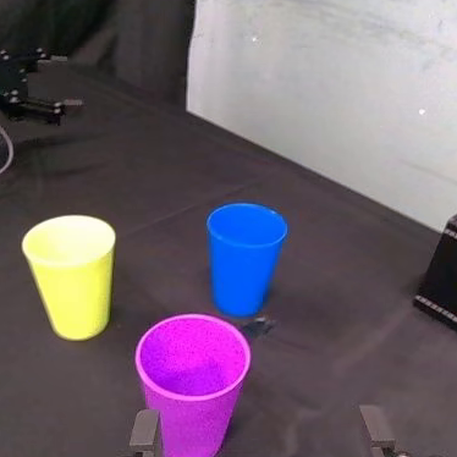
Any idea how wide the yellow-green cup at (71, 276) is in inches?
2.1
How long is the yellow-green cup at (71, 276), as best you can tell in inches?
3.8
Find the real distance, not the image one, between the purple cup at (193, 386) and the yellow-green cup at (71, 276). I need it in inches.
4.4
